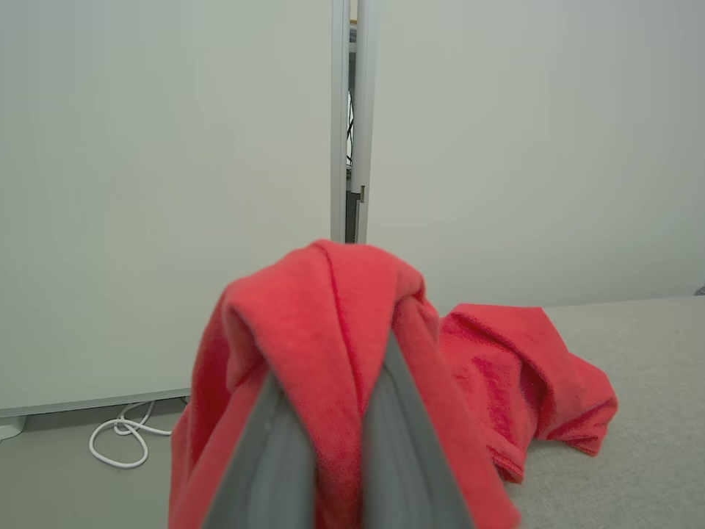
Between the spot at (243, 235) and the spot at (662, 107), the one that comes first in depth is the spot at (243, 235).
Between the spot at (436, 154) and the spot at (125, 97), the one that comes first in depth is the spot at (125, 97).
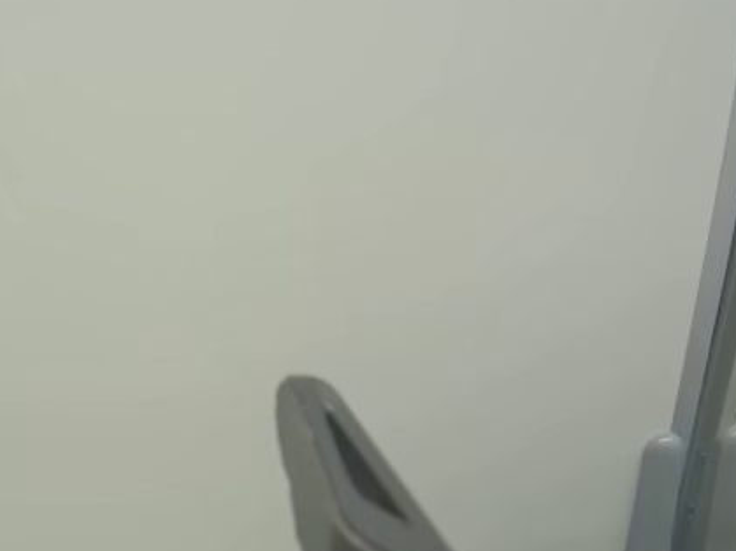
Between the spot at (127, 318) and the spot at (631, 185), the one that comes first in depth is the spot at (127, 318).
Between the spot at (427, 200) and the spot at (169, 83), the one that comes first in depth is the spot at (169, 83).
